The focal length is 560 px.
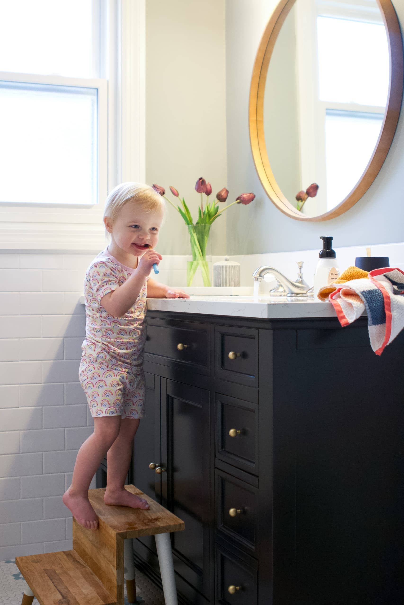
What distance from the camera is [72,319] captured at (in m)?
2.37

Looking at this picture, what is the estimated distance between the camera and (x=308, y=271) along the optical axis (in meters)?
1.97

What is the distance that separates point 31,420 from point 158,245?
93 cm

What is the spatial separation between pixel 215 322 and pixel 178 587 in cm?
82

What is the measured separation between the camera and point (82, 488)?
62.4 inches

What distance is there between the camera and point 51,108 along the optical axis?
2449mm

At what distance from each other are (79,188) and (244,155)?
2.42 ft

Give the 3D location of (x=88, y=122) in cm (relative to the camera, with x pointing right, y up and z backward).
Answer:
(-50, 80, -250)

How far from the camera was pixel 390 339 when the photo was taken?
1.15 m

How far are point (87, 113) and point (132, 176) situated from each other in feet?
1.16

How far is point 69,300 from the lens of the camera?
2365mm

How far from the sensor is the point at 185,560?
5.27 ft

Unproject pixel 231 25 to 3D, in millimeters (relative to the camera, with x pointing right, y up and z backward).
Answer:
(135, 1277, -2600)

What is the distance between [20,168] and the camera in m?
2.40

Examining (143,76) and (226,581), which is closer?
(226,581)

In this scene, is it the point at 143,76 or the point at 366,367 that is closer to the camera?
the point at 366,367

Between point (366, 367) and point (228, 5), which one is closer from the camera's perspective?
point (366, 367)

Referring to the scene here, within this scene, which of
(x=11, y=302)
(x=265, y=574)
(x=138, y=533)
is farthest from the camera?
(x=11, y=302)

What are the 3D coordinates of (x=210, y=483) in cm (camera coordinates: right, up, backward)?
(2, -47, -147)

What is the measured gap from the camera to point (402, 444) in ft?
4.40

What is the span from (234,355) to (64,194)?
145 cm

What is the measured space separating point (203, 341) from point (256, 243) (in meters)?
0.99

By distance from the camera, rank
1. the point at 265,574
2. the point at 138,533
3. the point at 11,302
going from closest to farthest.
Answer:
the point at 265,574, the point at 138,533, the point at 11,302
